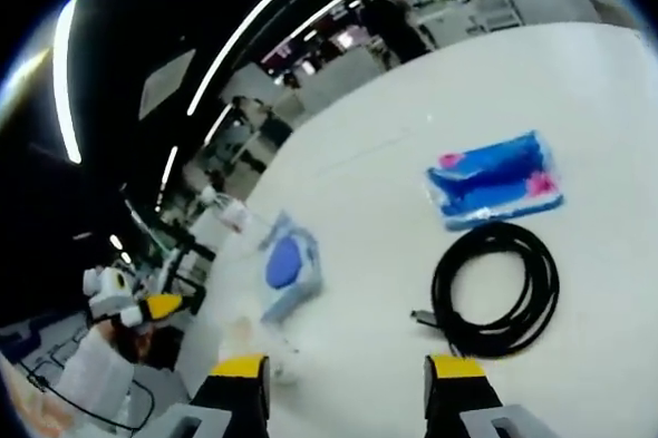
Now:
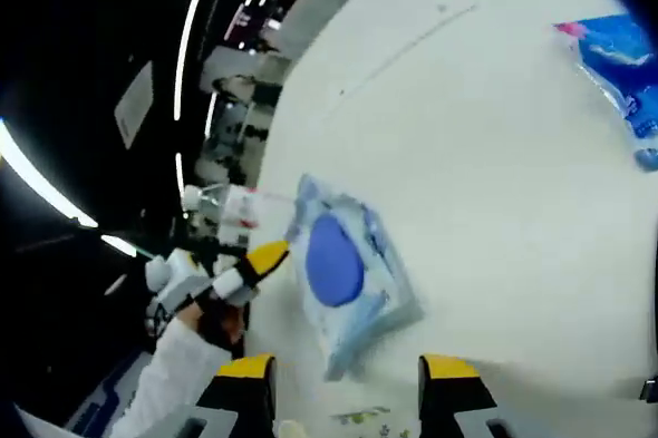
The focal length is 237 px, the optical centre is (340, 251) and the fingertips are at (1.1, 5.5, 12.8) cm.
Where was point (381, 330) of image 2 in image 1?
[299, 299]
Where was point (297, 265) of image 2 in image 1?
[259, 264]
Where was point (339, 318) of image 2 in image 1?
[276, 294]
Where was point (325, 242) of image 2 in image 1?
[282, 251]
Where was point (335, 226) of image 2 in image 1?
[291, 244]
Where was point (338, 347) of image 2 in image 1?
[270, 307]
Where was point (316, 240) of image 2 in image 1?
[277, 250]
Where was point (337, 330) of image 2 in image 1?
[273, 300]
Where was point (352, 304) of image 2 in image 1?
[286, 288]
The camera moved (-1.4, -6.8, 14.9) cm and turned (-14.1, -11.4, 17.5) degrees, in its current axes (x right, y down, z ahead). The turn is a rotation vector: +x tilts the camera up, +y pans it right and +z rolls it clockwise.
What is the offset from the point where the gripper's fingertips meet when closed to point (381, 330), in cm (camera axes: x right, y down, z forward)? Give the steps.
Same point in image 1: (299, 299)
Lens distortion: small
With the camera's turn undone = (299, 299) rotated by (14.1, 11.4, -17.5) degrees = (353, 243)
Parallax in y = 243 - 330 = -87 px
Pixels from centre = 243 - 251 = -8 px
Depth = (focal length * move down - pixels from centre * move ahead) / parallax = (237 * (-6.8) - (-8) * 14.9) / (-87) = (-1611.6 - (-119.2)) / (-87) = -1492.4 / (-87) = 17.2 cm
Right of the camera ~ 3.1 cm
Down from the camera ~ 5.9 cm
From the fingertips = (right, down, depth) - fingertips = (3.1, 5.9, 17.2) - (1.1, 5.5, 12.8) = (2.0, 0.4, 4.4) cm
Between the fingers? no
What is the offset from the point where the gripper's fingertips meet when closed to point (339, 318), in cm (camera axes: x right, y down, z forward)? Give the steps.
Same point in image 1: (276, 294)
Lens distortion: small
With the camera's turn undone = (276, 294) rotated by (14.1, 11.4, -17.5) degrees = (331, 245)
Parallax in y = 245 - 318 = -73 px
Pixels from centre = 245 - 251 = -6 px
Depth = (focal length * move down - pixels from centre * move ahead) / parallax = (237 * (-6.8) - (-6) * 14.9) / (-73) = (-1611.6 - (-89.4)) / (-73) = -1522.2 / (-73) = 20.9 cm
Right of the camera = (x - centre x) * depth / focal length = (339 - 340) * 20.9 / 237 = -0.1 cm
Down from the camera = (y - centre y) * depth / focal length = (318 - 251) * 20.9 / 237 = 5.9 cm
From the fingertips = (right, down, depth) - fingertips = (-0.1, 5.9, 20.9) - (1.1, 5.5, 12.8) = (-1.2, 0.4, 8.1) cm
Between the fingers? no
